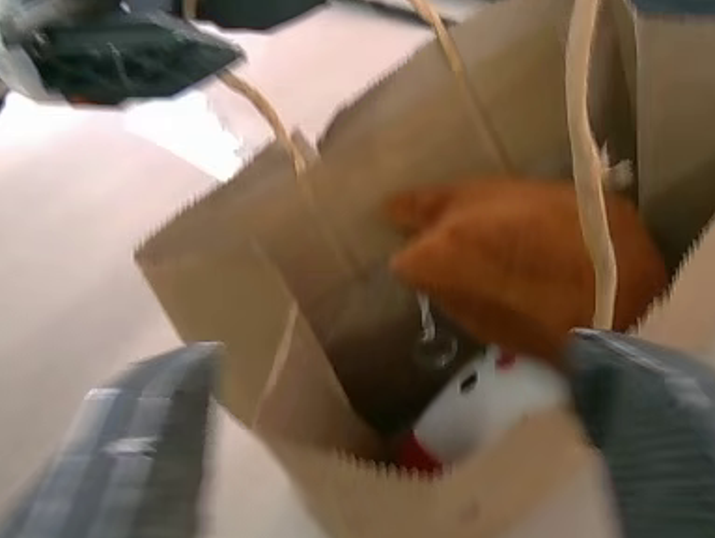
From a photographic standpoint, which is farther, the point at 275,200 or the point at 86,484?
the point at 275,200

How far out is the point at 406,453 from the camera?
271mm

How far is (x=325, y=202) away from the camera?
277 millimetres

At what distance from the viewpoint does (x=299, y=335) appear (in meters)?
0.22

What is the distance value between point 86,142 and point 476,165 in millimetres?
416

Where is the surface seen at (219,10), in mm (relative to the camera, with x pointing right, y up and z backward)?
(-62, 115, -328)

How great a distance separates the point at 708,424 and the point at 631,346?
0.074 feet

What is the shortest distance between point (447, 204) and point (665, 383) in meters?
0.20

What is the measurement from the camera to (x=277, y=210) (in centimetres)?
26.7

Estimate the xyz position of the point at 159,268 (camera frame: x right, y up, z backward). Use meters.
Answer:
(-0.062, 0.000, -0.229)

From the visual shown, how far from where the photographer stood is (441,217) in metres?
0.27

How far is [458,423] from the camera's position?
26.3cm

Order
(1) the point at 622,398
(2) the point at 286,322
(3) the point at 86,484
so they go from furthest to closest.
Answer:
(2) the point at 286,322 → (1) the point at 622,398 → (3) the point at 86,484

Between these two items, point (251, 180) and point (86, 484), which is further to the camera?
point (251, 180)

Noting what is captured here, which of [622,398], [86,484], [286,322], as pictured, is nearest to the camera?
[86,484]

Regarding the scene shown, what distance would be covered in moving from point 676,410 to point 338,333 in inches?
8.77

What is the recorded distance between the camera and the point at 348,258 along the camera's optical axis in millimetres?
288

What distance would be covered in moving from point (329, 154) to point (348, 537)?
0.439 feet

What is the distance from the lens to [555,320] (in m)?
0.24

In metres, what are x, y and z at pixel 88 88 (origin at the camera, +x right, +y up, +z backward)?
(-0.106, 0.071, -0.286)

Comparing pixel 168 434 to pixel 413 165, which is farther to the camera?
pixel 413 165

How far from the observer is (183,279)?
22.7 centimetres

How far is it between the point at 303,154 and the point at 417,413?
0.12 metres
